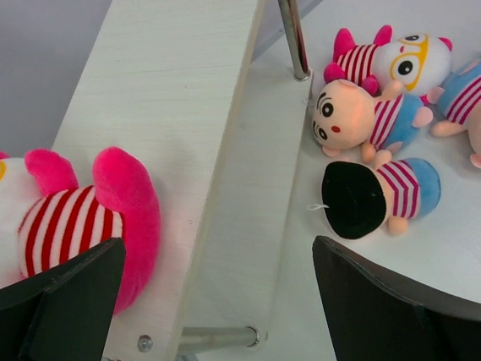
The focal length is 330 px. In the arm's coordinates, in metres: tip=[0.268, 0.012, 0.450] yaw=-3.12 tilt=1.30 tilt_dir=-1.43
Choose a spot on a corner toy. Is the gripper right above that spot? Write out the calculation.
Corner toy: pixel (21, 217)
Going straight down, the gripper lands at: (328, 317)
Gap right in the picture: about -0.149 m
Gap up in the picture: about 0.037 m
Picture right, in the arm's axes = (cos(yaw), sin(yaw)) = (cos(-3.12), sin(-3.12)) = (-1.000, -0.022)
Picture up, in the arm's axes = (-sin(yaw), cos(yaw)) = (0.022, -1.000)
Move = gap right * picture right + gap up * picture up = -0.149 * (-1.000, -0.022) + 0.037 * (0.022, -1.000) = (0.150, -0.034) m
New position = tip + move = (0.268, 0.012) + (0.150, -0.034) = (0.418, -0.022) m
Distance to move = sqrt(0.150^2 + (-0.034)^2) = 0.154 m
Lined up (within 0.02 m)? 0.154 >= 0.02, so no
